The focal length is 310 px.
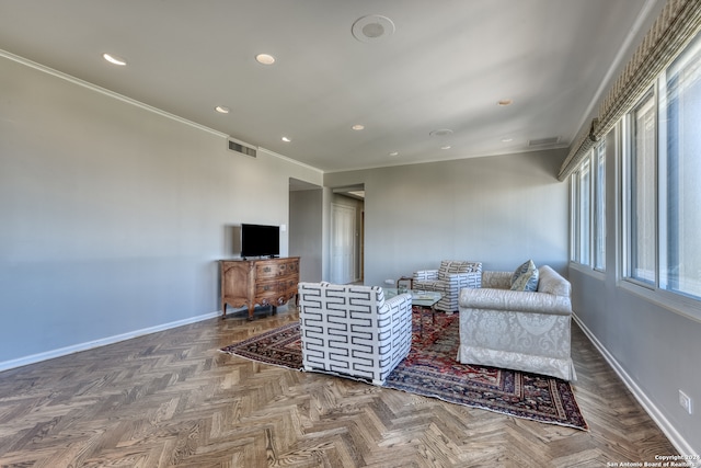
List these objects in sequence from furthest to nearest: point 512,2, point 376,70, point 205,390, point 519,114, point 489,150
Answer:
point 489,150 > point 519,114 > point 376,70 > point 205,390 > point 512,2

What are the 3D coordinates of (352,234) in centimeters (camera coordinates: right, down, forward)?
(5, 0, 868)

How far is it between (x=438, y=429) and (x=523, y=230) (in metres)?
4.60

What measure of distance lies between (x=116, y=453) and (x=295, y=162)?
5412mm

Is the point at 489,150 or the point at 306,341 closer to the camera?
the point at 306,341

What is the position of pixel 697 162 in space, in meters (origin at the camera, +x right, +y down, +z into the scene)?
(1.96, -0.40, 1.76)

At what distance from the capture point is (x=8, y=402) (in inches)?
89.2

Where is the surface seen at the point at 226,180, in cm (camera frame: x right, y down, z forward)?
(-196, -85, 492)

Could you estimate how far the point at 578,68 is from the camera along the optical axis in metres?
2.86

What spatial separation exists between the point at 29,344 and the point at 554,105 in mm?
6076

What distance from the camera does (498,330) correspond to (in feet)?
8.99

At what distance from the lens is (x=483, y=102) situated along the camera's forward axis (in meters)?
3.61

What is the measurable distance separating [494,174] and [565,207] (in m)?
1.28

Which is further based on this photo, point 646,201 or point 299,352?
point 299,352

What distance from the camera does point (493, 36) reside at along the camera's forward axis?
7.92 feet

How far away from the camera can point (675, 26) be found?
1506 millimetres

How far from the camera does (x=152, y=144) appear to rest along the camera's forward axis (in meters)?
3.95

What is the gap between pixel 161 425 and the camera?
6.57 ft

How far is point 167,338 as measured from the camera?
375 cm

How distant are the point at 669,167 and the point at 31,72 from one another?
17.4ft

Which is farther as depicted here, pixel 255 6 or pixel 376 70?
pixel 376 70

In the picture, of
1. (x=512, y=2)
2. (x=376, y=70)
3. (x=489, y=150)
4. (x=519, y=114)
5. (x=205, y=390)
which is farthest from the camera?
(x=489, y=150)

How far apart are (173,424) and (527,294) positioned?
2.81m
